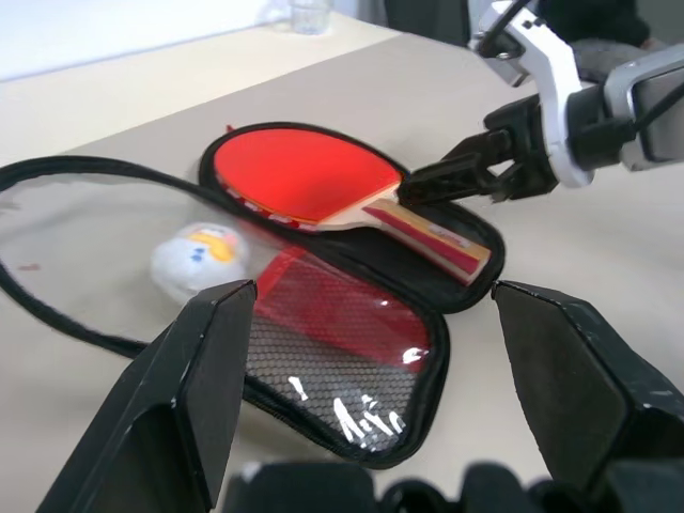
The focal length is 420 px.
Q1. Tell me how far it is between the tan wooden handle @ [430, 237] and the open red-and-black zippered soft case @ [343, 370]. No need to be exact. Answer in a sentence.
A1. From the tan wooden handle @ [430, 237] to the open red-and-black zippered soft case @ [343, 370] it is 12 cm.

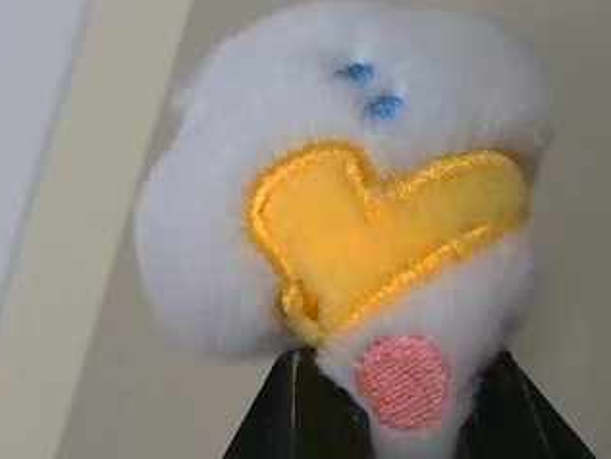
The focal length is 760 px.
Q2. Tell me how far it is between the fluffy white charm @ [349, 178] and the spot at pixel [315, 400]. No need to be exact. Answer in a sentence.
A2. From the fluffy white charm @ [349, 178] to the spot at pixel [315, 400] it is 2 cm.

